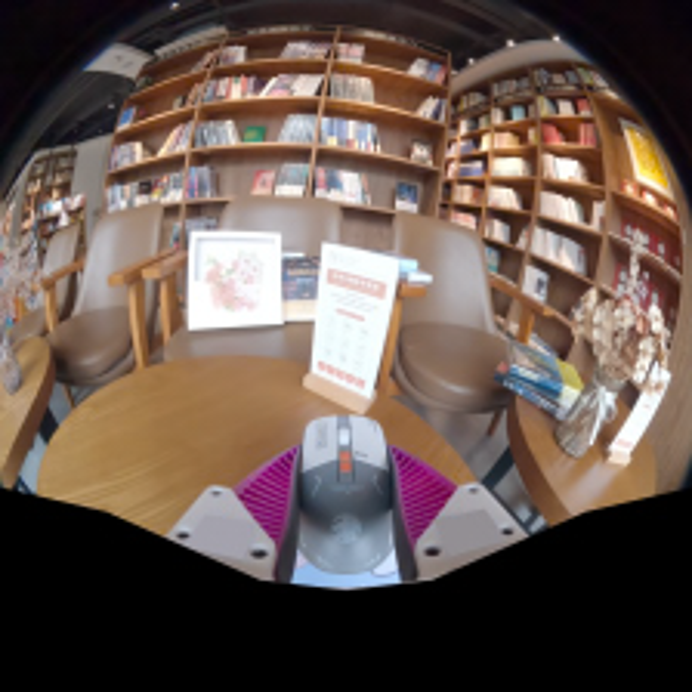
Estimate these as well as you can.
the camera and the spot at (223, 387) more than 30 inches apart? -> Nope
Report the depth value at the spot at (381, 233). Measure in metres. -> Around 1.922 metres
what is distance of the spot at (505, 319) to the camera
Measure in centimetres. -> Around 230.8 centimetres
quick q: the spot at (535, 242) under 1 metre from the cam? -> Nope
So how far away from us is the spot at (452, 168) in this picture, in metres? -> Around 2.945 metres
